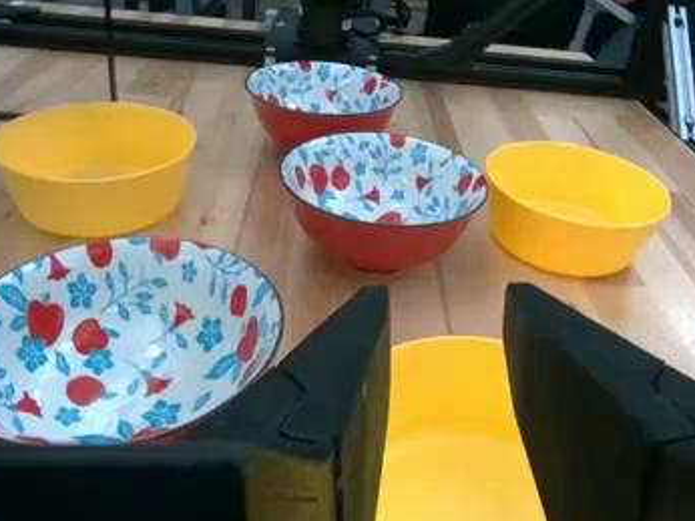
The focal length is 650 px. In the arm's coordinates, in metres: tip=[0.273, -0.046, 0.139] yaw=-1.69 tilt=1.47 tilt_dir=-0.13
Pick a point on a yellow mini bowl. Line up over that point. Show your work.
Yellow mini bowl: at (458, 505)
Where the gripper would land: below the picture
Offset right in the picture ≈ 0.025 m
Offset up in the picture ≈ 0.087 m
Picture right, in the arm's axes = (cos(yaw), sin(yaw)) = (cos(-1.69), sin(-1.69)) = (-0.119, -0.993)
Picture up, in the arm's axes = (-sin(yaw), cos(yaw)) = (0.993, -0.119)
Move = offset right × picture right + offset up × picture up = 0.025 × (-0.119, -0.993) + 0.087 × (0.993, -0.119) = (0.083, -0.035) m
Target = tip + move = (0.273, -0.046) + (0.083, -0.035) = (0.356, -0.081) m
Length of the move = √(0.083² + (-0.035)²) = 0.090 m
Lined up before the move (within 0.02 m)? 0.090 ≥ 0.02, so no
